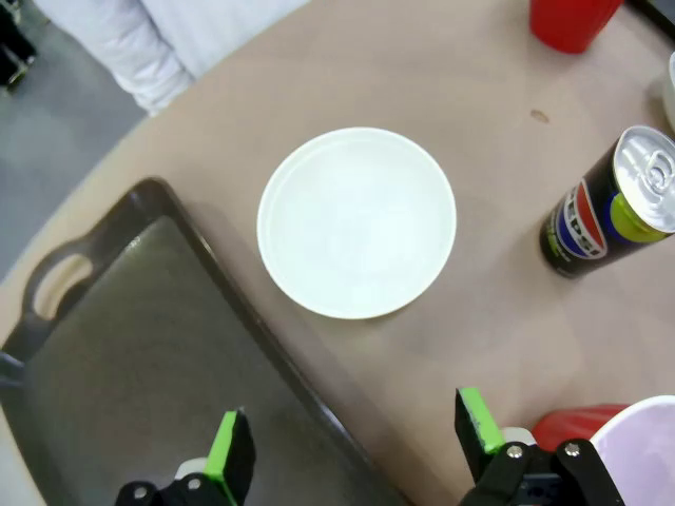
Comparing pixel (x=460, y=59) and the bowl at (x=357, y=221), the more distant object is pixel (x=460, y=59).
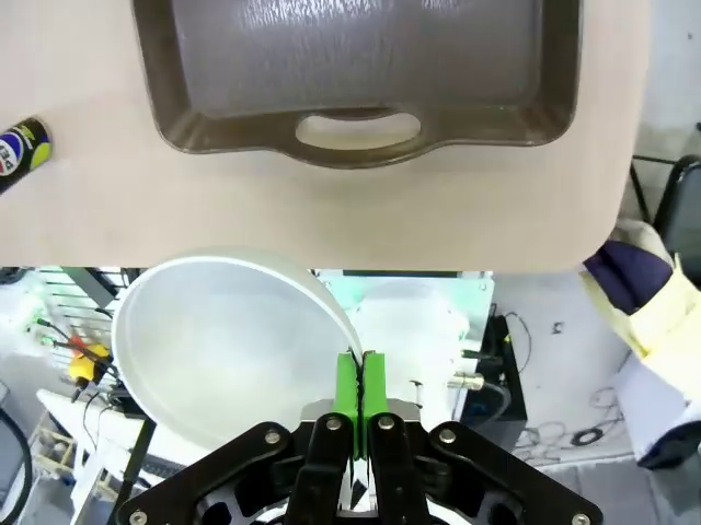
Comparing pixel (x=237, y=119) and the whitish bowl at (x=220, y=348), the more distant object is pixel (x=237, y=119).
